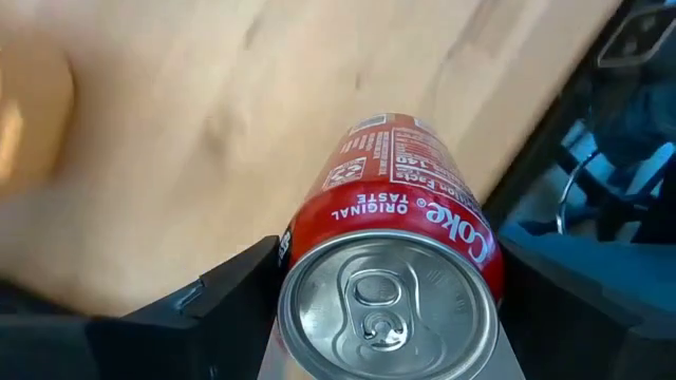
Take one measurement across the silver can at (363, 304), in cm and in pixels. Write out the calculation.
Actual span ≈ 5.1 cm
Edge pixels: (278, 304), (494, 305)
Span in pixels = √((494 - 278)² + (305 - 304)²) = 216 px
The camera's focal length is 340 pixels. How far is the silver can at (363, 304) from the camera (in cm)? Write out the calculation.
Depth = focal length × actual span / span in pixels = 340 × 5.1 / 216 = 8.0 cm
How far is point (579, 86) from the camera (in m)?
0.273
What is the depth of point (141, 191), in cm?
29.0
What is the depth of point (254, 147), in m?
0.285
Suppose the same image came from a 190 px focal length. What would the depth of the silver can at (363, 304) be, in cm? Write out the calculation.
Depth = focal length × actual span / span in pixels = 190 × 5.1 / 216 = 4.5 cm
